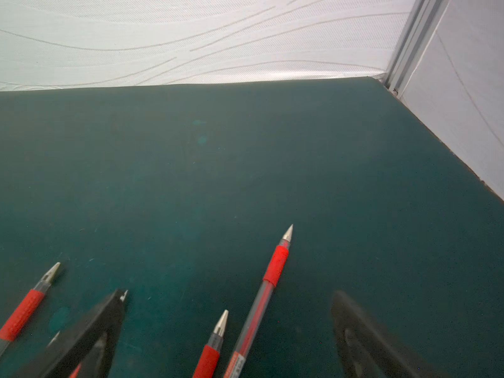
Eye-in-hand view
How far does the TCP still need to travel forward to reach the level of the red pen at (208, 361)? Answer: Around 1.0 centimetres to go.
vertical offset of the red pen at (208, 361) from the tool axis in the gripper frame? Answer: It's 6.4 centimetres down.
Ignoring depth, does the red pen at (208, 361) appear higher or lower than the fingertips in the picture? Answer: In the picture, the red pen at (208, 361) appears lower than the fingertips.
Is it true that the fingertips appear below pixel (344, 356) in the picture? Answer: No.
